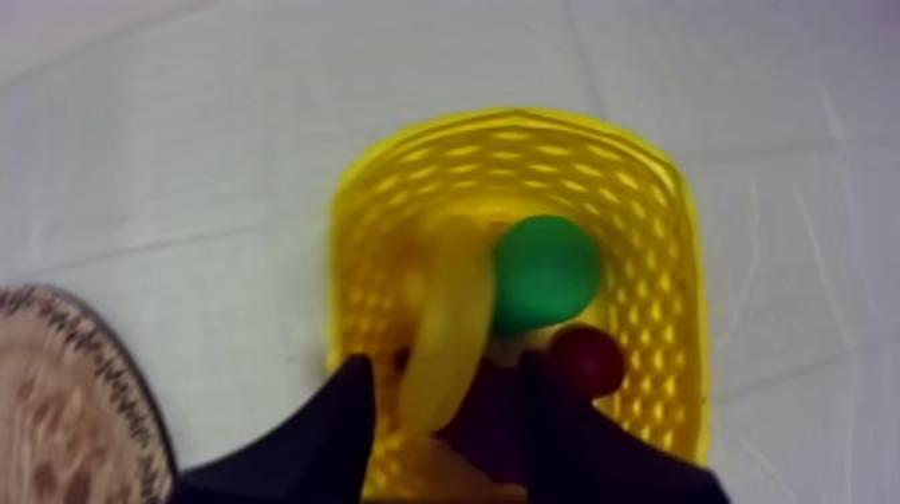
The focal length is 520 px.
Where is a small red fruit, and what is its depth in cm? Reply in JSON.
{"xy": [588, 361], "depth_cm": 27.8}
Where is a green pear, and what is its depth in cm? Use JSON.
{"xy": [543, 272], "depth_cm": 27.0}
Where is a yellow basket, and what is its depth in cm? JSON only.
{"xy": [658, 241], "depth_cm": 26.1}
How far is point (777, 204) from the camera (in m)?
0.343
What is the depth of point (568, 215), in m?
0.309
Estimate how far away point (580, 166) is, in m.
0.266
